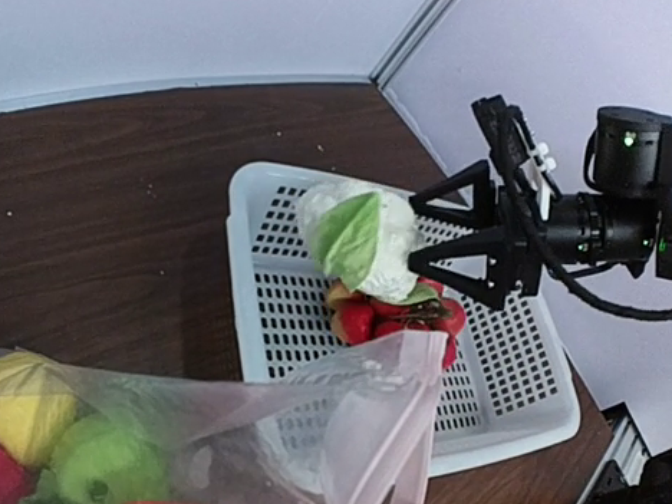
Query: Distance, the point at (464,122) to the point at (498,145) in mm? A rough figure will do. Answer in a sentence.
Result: Going straight from the point at (464,122) to the point at (498,145) covers 487 mm.
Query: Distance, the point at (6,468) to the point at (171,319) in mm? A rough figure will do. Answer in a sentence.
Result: Going straight from the point at (6,468) to the point at (171,319) covers 200 mm.
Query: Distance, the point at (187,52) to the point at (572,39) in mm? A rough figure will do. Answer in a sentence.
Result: Going straight from the point at (187,52) to the point at (572,39) covers 535 mm.
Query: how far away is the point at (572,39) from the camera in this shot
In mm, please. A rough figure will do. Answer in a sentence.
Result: The point at (572,39) is at a depth of 609 mm.
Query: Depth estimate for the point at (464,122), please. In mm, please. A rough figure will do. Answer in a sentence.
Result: The estimated depth of the point at (464,122) from the camera is 768 mm.
